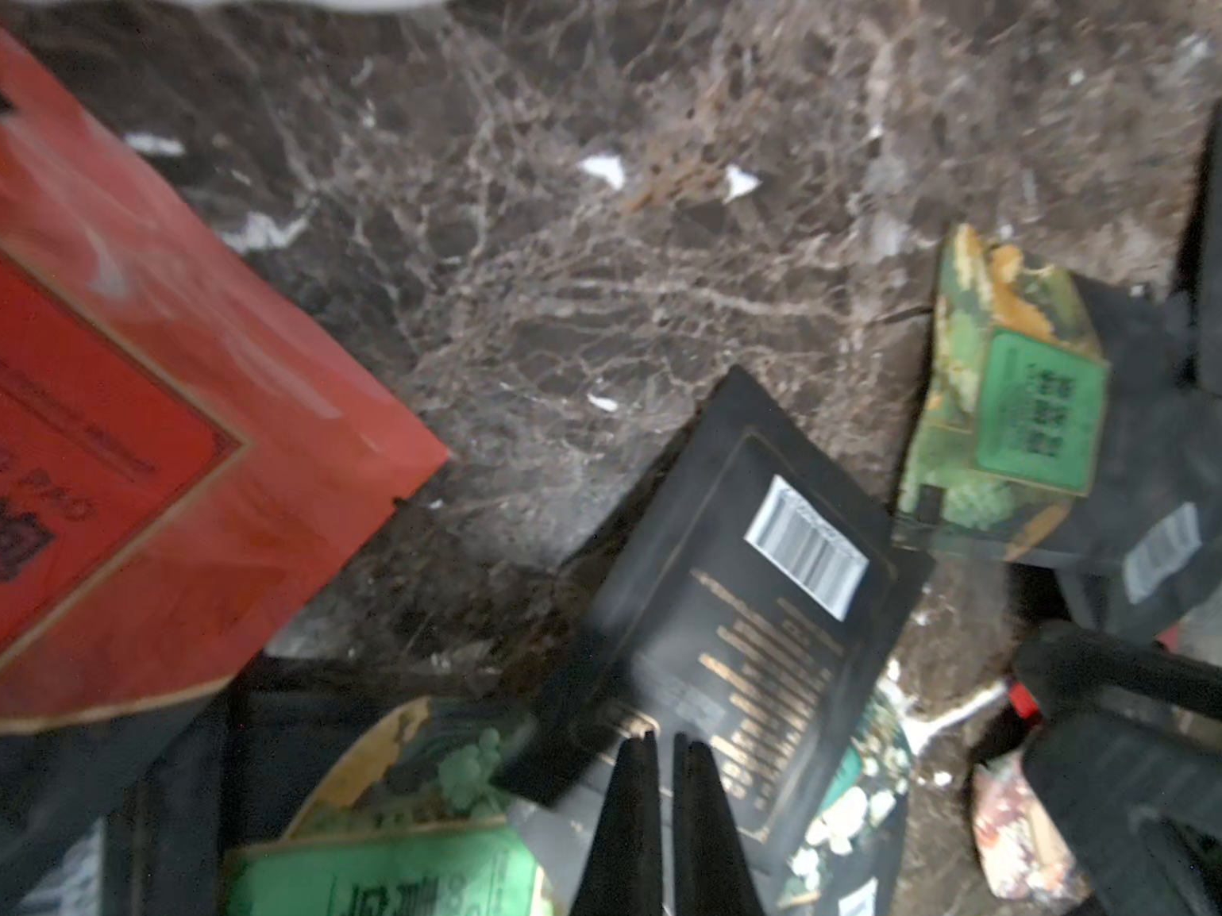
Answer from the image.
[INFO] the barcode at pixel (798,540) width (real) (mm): 16
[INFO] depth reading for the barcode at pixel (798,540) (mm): 125
